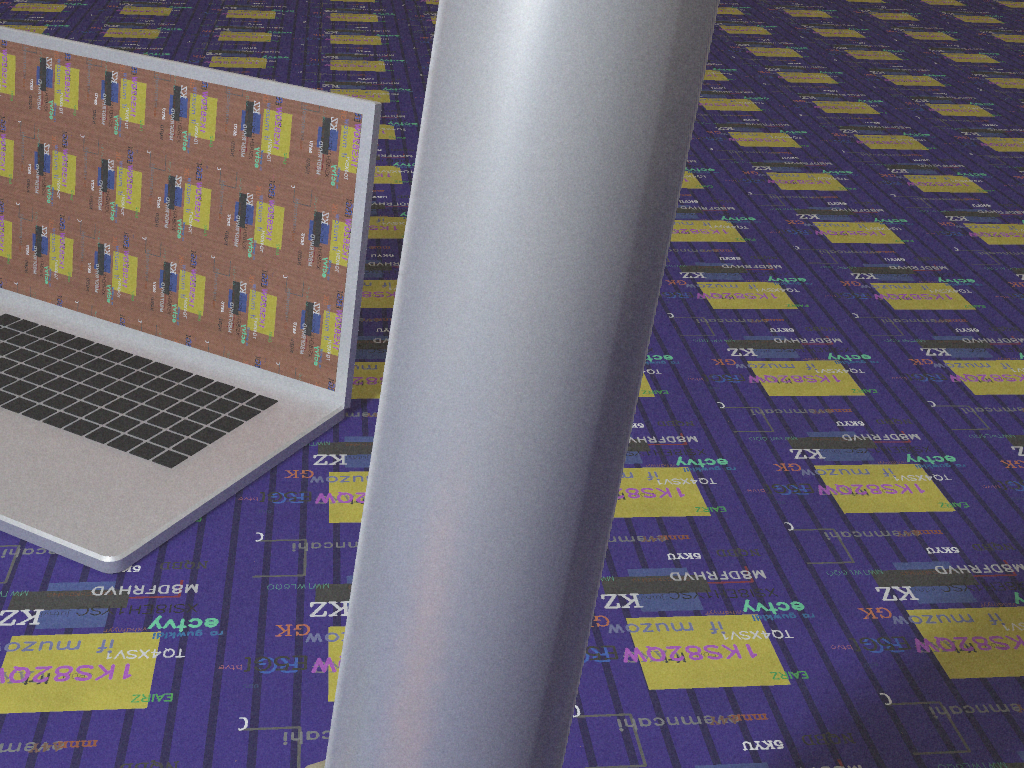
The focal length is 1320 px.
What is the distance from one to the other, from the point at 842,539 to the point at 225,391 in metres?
0.435

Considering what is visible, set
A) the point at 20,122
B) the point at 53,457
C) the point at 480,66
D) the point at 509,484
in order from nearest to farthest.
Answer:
the point at 480,66, the point at 509,484, the point at 53,457, the point at 20,122

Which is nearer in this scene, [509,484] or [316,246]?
[509,484]

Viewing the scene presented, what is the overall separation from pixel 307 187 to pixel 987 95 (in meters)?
1.355

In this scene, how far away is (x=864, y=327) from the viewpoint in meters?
1.137

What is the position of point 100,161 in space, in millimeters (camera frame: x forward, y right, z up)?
(982, -306, 166)

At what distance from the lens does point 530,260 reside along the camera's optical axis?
0.309m

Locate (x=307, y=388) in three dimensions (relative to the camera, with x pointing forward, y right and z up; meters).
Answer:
(0.941, -0.146, -0.003)

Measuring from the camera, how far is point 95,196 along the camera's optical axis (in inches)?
39.05

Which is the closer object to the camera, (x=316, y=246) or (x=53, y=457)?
(x=53, y=457)

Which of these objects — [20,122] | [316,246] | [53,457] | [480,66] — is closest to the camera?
[480,66]

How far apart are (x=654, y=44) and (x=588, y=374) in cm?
7.9

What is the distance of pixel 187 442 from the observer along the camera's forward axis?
86.9cm

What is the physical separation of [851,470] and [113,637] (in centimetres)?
49.9

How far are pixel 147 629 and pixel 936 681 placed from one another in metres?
0.426

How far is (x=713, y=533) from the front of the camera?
830 millimetres

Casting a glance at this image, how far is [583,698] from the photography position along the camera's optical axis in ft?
2.237

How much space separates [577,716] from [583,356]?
392mm

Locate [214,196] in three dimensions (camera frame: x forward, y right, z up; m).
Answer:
(0.941, -0.212, 0.134)

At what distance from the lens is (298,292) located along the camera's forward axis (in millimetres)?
925

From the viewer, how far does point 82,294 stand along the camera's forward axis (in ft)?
3.345

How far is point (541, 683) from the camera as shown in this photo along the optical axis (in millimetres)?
346

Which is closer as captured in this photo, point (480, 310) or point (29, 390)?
point (480, 310)
